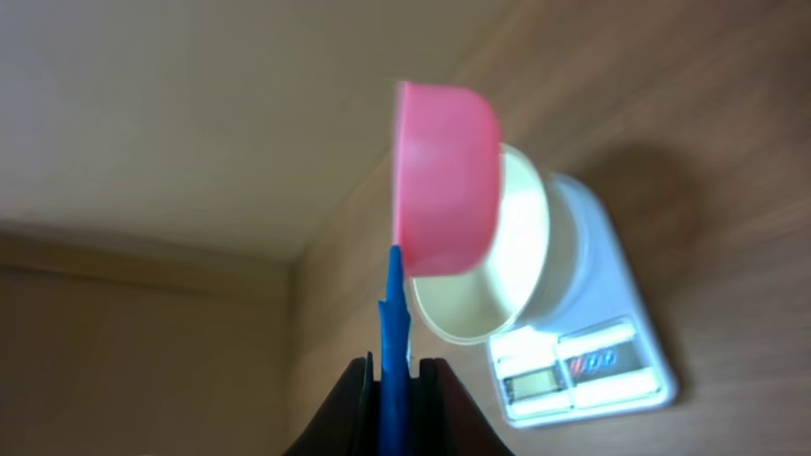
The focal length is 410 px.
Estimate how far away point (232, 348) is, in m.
0.924
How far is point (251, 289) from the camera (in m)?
1.001
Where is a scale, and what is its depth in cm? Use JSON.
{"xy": [578, 365], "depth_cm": 33.2}
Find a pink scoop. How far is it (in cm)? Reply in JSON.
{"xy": [446, 128], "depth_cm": 14.0}
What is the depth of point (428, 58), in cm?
58.9
